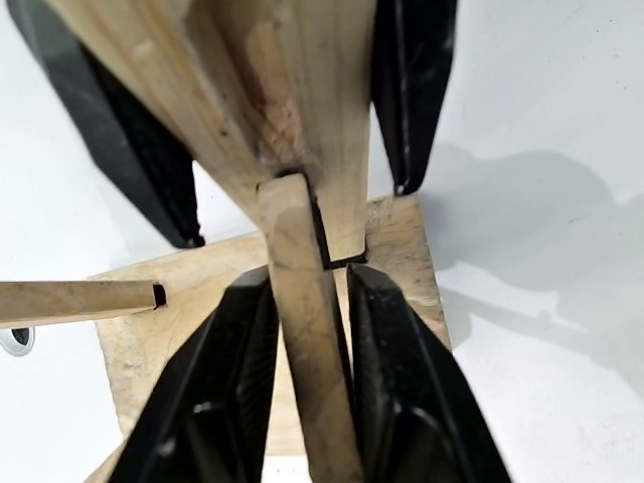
From the viewpoint, the spot at pixel (625, 358) is farther than the stool at pixel (302, 100) by approximately 9cm.
Out of the low crossbar at pixel (302, 333) and the spot at pixel (618, 40), the one further from the camera is the spot at pixel (618, 40).
The estimated depth of the spot at pixel (517, 404) from the camera is 17cm.
By my estimate, the spot at pixel (593, 387) is 16cm from the camera.
In camera coordinates, the spot at pixel (353, 424) has a depth of 7cm.
Comparing the spot at pixel (245, 176) with the spot at pixel (223, 272), the nearer to the camera is the spot at pixel (245, 176).
The estimated distance from the low crossbar at pixel (302, 333) to the stool at pixel (302, 100) is 5cm.
The real-world distance between the spot at pixel (223, 272) and the spot at pixel (593, 387) is approximately 21cm.
